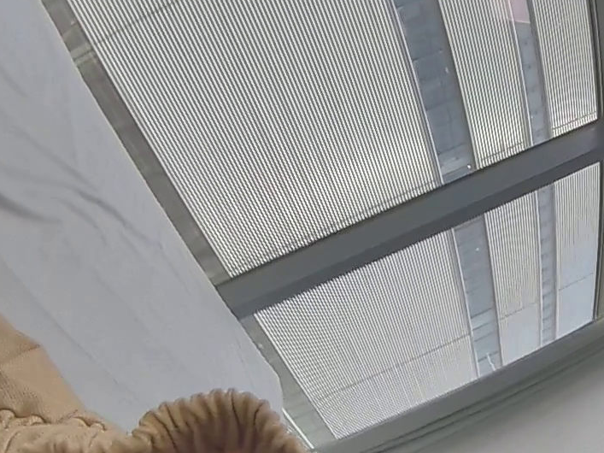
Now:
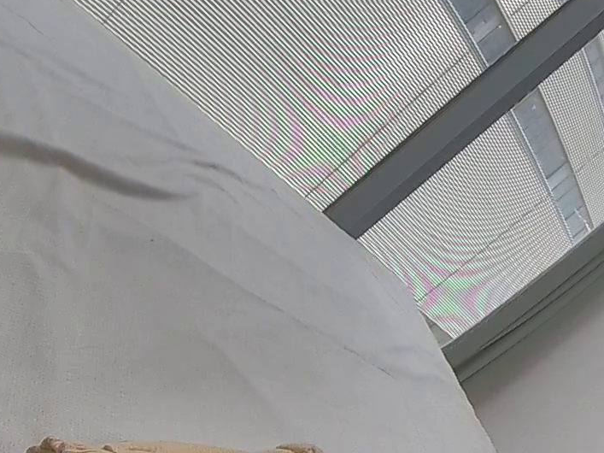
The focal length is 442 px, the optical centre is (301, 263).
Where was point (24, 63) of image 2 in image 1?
out of view
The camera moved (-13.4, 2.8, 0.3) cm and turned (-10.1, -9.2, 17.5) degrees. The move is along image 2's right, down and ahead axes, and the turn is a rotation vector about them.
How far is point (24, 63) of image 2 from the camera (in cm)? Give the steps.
In image 1: out of view, so can't triangulate
Depth ≈ 51.8 cm
